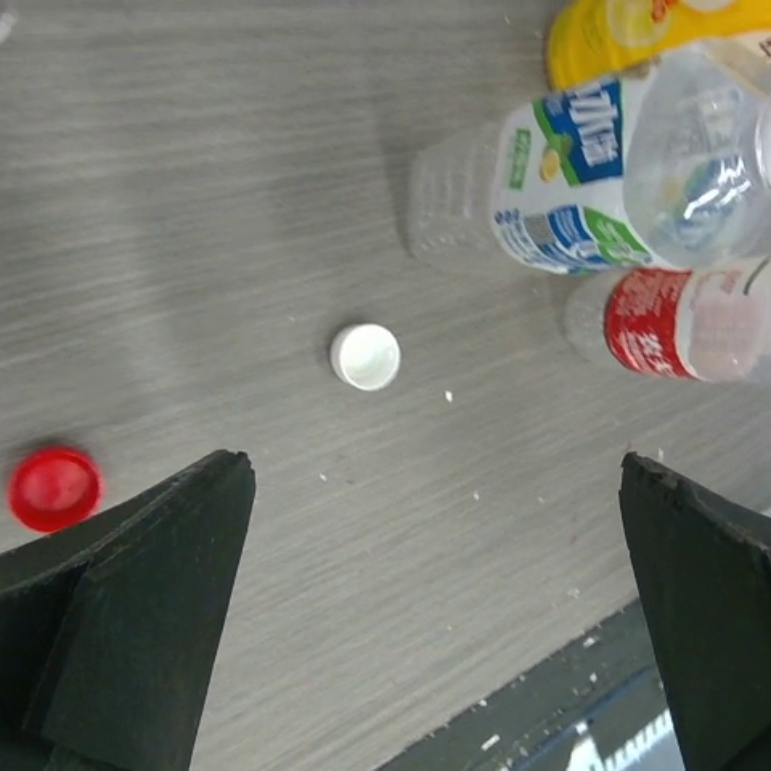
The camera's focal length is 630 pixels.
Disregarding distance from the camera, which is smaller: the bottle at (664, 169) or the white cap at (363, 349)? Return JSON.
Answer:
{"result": "white cap"}
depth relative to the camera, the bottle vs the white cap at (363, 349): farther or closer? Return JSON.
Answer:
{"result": "closer"}
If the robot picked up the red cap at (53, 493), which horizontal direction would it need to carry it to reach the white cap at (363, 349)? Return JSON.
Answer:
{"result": "right"}
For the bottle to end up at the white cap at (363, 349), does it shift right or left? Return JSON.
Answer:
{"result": "left"}
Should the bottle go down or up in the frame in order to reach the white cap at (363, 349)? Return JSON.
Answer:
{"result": "down"}
